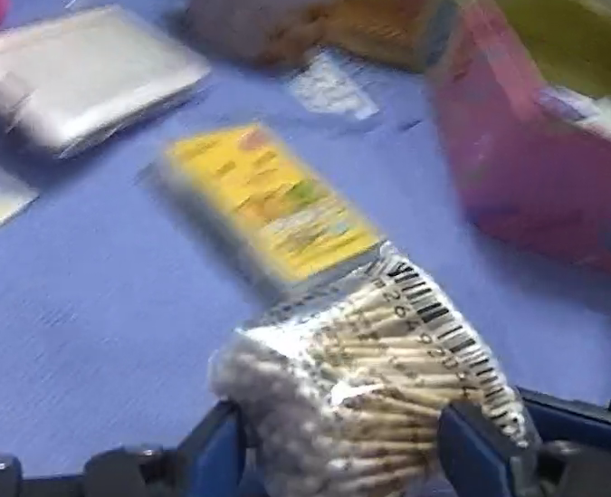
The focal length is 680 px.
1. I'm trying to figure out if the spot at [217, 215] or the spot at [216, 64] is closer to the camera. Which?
spot at [217, 215]
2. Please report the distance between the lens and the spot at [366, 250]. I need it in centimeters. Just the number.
24.0
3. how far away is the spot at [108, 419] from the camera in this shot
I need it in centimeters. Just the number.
16.9
